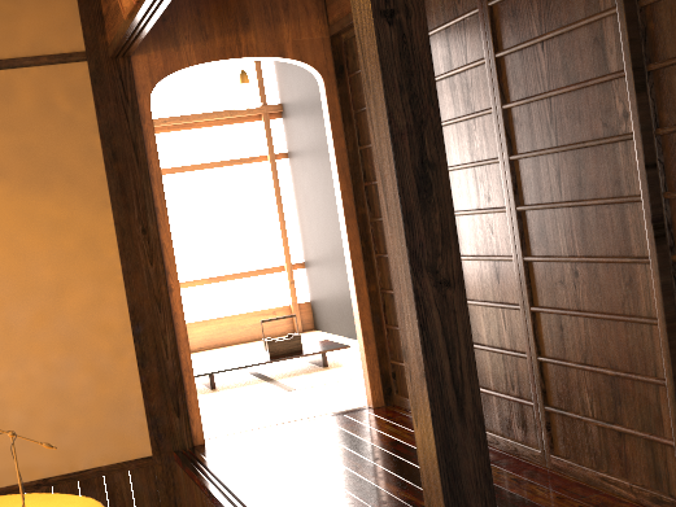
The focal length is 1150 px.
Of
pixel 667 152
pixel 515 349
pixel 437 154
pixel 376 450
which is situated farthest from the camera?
pixel 376 450

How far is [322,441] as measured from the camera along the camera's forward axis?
5546 millimetres

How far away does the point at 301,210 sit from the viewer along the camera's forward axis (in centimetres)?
1026

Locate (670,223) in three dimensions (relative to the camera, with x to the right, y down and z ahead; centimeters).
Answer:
(100, -9, 344)

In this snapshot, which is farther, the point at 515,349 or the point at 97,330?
the point at 97,330

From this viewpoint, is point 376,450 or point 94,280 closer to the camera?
point 376,450

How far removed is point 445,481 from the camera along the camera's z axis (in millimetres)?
2127

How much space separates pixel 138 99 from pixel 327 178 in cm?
363

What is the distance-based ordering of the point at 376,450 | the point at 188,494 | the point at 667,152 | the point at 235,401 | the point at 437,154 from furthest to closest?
the point at 235,401
the point at 188,494
the point at 376,450
the point at 667,152
the point at 437,154

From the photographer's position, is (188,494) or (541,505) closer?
(541,505)

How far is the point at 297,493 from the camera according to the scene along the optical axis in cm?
462

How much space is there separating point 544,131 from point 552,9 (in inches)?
16.9

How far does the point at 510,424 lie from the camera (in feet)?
15.5

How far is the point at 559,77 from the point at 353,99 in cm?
234

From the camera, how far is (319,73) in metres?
6.10

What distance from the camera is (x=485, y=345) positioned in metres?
4.82

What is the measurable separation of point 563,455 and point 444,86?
5.28ft

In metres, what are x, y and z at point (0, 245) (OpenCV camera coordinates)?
(-1.63, -0.04, 5.64)

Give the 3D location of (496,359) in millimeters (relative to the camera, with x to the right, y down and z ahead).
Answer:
(658, 442, 4750)

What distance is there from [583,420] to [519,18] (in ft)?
4.75

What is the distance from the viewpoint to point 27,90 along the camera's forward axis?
5.68m

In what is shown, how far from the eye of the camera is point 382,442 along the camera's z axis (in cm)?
531

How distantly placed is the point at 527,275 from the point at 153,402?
2340 mm
